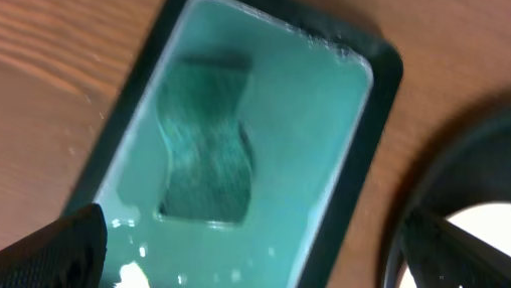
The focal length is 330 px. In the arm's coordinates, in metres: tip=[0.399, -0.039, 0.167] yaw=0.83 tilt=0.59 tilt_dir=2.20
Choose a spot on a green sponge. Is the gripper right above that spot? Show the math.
Green sponge: at (207, 143)
Where the gripper would land: (226, 174)
Gap right in the image: about -0.016 m
Gap up in the image: about 0.025 m
Image right, in the arm's axes = (cos(yaw), sin(yaw)) = (cos(0.83), sin(0.83)) = (0.675, 0.738)
Image up, in the arm's axes = (-sin(yaw), cos(yaw)) = (-0.738, 0.675)
Move = gap right * image right + gap up * image up = -0.016 * (0.675, 0.738) + 0.025 * (-0.738, 0.675) = (-0.029, 0.005) m
Goal = tip + move = (0.399, -0.039) + (-0.029, 0.005) = (0.370, -0.034) m
Length of the move = sqrt((-0.029)^2 + 0.005^2) = 0.029 m
Lined up (within 0.02 m)? 0.029 >= 0.02, so no
